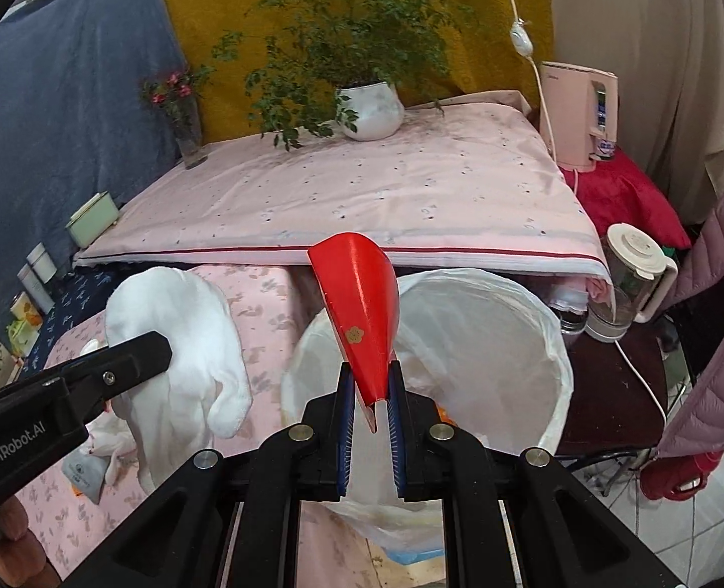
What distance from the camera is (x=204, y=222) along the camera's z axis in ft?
1.654

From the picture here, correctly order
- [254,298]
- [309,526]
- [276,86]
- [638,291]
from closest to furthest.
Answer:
[309,526], [254,298], [638,291], [276,86]

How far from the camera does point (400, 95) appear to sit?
75.2 centimetres

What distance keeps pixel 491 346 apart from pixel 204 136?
4.319ft

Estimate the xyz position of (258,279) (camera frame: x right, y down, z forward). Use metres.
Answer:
(-0.144, -0.020, 0.418)

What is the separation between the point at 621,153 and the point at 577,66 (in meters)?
0.344

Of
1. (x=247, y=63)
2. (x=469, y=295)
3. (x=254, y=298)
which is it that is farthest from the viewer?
(x=247, y=63)

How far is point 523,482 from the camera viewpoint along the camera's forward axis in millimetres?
59

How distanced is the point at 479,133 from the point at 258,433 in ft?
2.264

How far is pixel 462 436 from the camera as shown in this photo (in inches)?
2.94

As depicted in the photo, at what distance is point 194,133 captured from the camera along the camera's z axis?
3.145 ft

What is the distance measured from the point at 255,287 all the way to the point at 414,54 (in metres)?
0.528

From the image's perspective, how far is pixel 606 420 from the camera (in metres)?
0.395

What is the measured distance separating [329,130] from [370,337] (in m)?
0.657

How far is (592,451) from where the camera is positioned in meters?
0.375

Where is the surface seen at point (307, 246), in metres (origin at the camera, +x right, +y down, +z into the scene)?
(-0.070, -0.061, 0.396)

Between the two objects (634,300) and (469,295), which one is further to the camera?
(634,300)

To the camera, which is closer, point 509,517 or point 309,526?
point 509,517

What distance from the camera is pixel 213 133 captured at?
1.061m

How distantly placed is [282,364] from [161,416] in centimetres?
19.4

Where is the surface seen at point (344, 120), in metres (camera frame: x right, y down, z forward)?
(-0.040, -0.387, 0.617)

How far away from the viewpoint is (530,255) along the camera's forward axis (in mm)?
300

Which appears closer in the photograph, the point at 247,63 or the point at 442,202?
the point at 442,202
